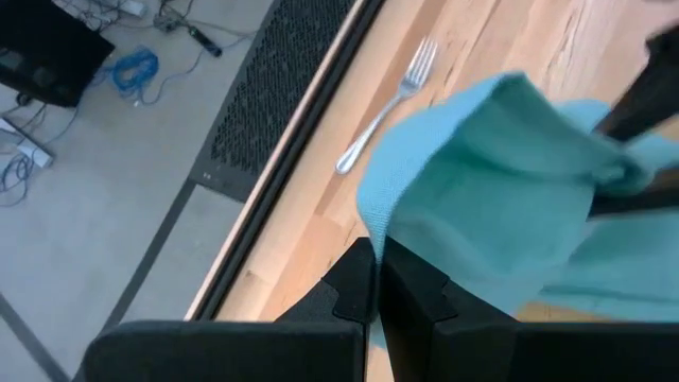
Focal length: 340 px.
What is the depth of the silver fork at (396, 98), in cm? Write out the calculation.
Actual size ≈ 20.0 cm
Edges: (344, 173), (436, 43)
Size in pixels = √((436 - 344)² + (173 - 43)²) = 159 px
Depth = focal length × actual size / size in pixels = 340 × 20.0 / 159 = 42.8 cm
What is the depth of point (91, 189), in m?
1.743
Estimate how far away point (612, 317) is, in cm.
29.8
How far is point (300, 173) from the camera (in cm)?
44.4
